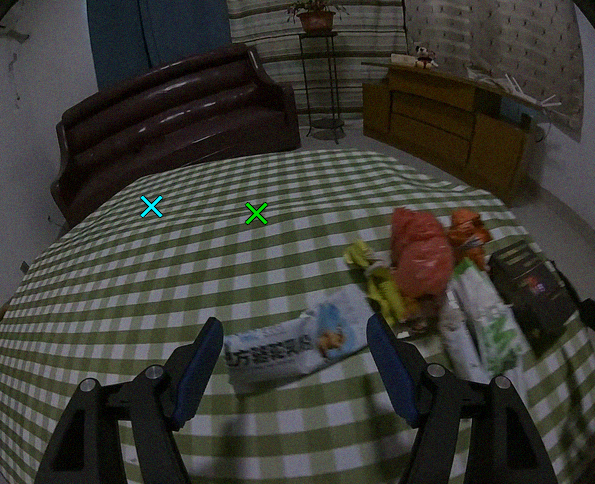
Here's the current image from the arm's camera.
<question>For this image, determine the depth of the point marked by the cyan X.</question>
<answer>34.9 cm</answer>
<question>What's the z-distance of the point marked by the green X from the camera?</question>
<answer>27.1 cm</answer>
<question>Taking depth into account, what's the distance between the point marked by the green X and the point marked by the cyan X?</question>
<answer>20.5 cm</answer>
